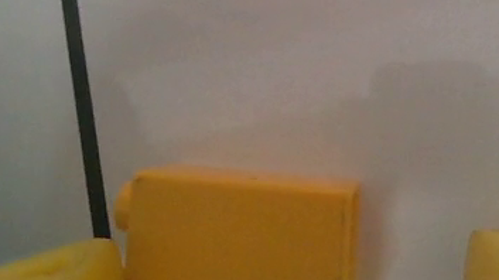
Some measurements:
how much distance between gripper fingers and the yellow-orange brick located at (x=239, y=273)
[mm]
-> 9 millimeters
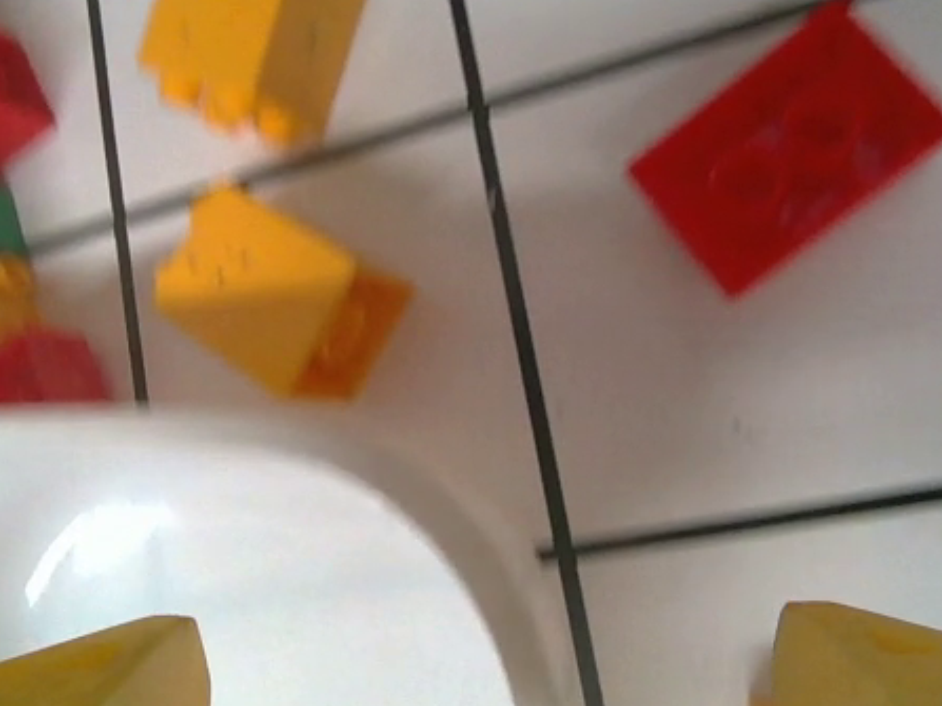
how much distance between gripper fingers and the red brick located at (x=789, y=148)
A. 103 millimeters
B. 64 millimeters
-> A
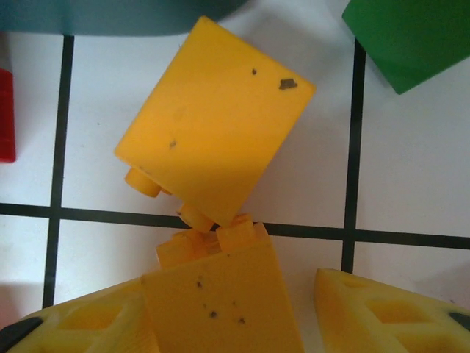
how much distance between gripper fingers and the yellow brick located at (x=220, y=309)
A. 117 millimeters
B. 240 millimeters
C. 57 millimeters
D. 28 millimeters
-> D
